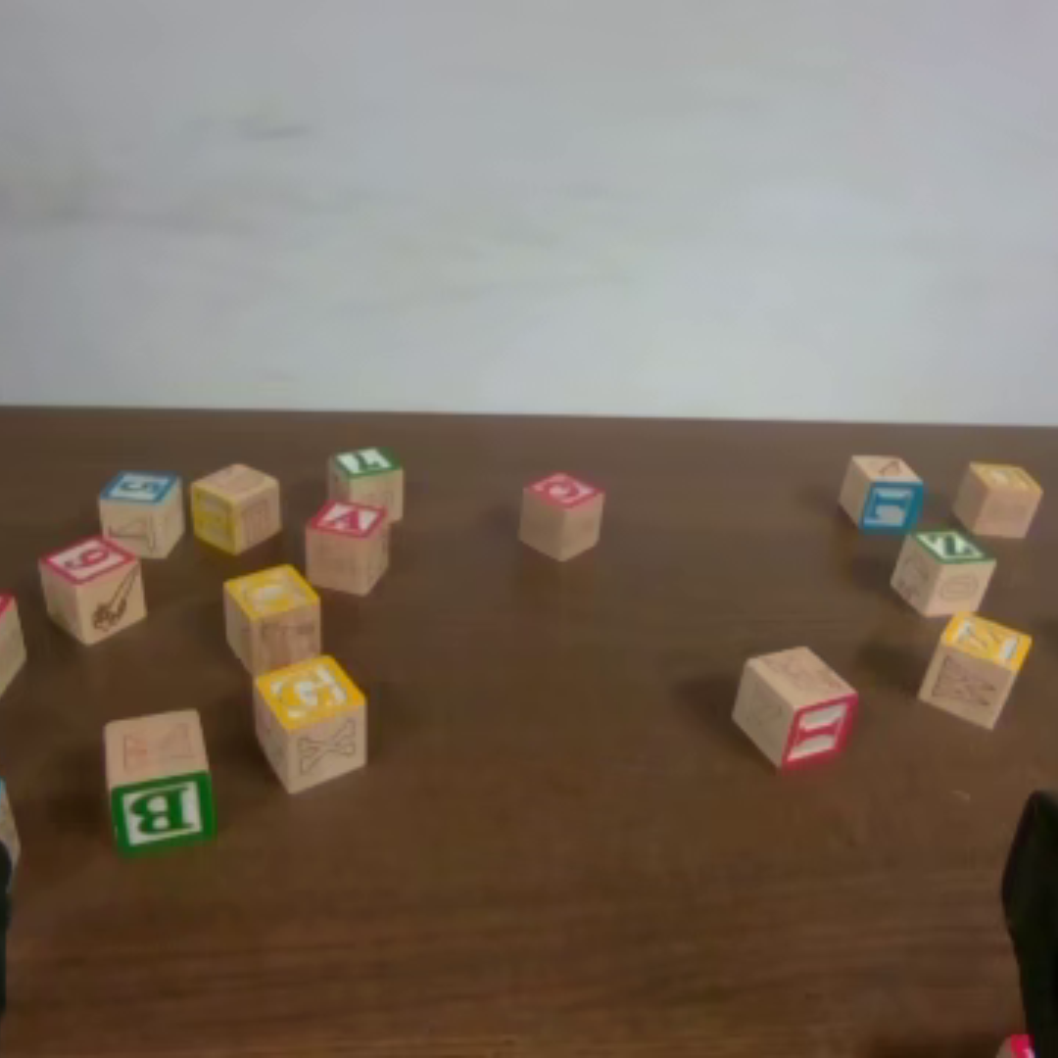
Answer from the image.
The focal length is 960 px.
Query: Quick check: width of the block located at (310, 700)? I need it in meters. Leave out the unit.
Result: 0.041
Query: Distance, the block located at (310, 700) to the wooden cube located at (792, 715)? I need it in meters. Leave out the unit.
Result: 0.173
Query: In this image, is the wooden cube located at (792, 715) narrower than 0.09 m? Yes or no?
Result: Yes
